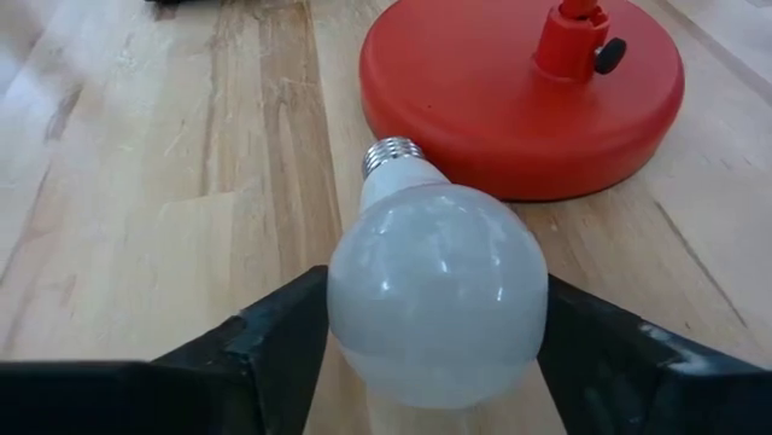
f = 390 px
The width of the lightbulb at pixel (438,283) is 2.0 in.
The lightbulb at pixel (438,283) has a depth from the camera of 3.3 in.
